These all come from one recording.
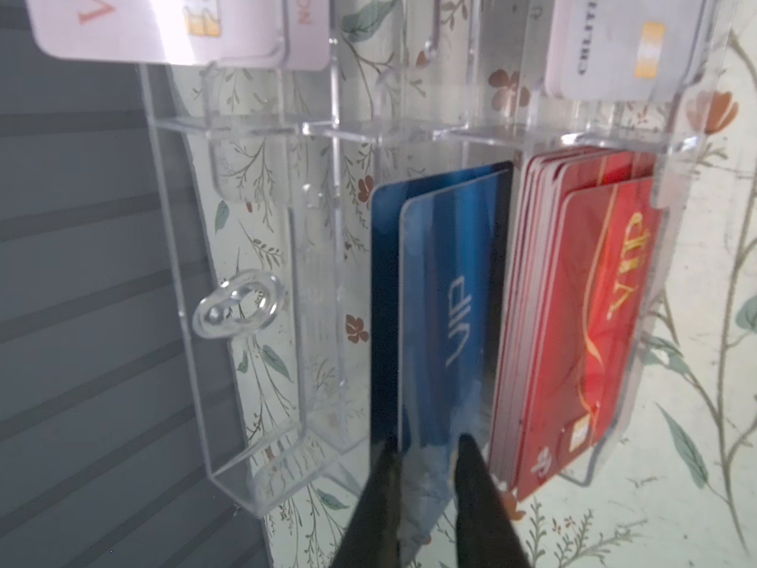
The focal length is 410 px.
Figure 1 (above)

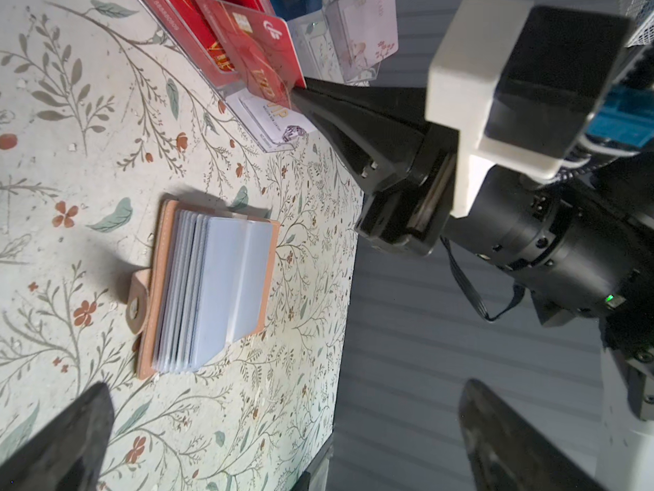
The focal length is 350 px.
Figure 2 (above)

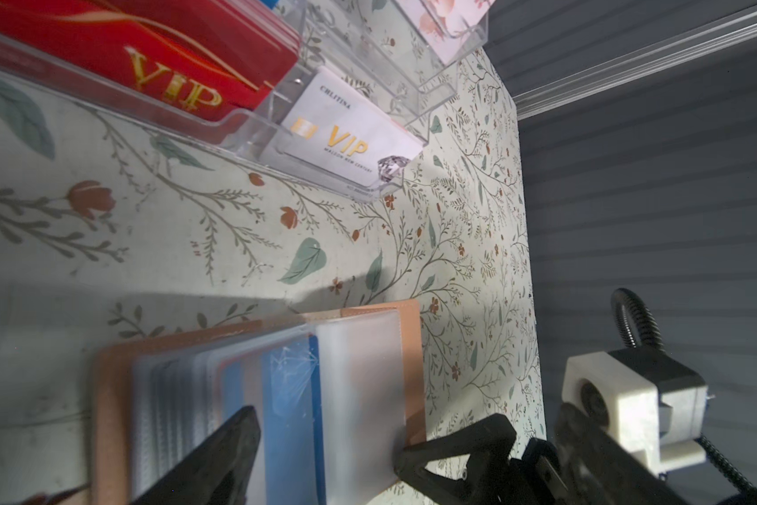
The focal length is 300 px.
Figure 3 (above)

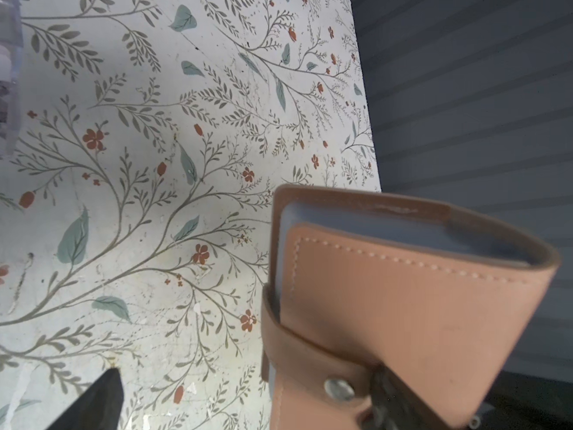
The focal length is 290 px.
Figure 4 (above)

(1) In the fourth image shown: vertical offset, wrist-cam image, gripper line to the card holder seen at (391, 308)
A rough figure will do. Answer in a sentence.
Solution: The up/down move of the end effector in its own frame that lines it up with the card holder seen at (391, 308) is 3 cm up.
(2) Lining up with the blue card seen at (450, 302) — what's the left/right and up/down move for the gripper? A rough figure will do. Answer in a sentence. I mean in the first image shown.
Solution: To point right at the blue card seen at (450, 302), I need to shift 1 cm right and 3 cm up.
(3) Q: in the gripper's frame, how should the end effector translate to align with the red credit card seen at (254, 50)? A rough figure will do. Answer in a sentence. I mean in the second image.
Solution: The lateral and vertical move bringing the gripper in line with the red credit card seen at (254, 50) is 1 cm left and 7 cm up.
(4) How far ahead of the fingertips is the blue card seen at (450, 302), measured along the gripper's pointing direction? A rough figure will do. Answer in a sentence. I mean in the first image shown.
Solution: Only counting the approach direction, the blue card seen at (450, 302) is forward of the fingertip plane by 2 cm.
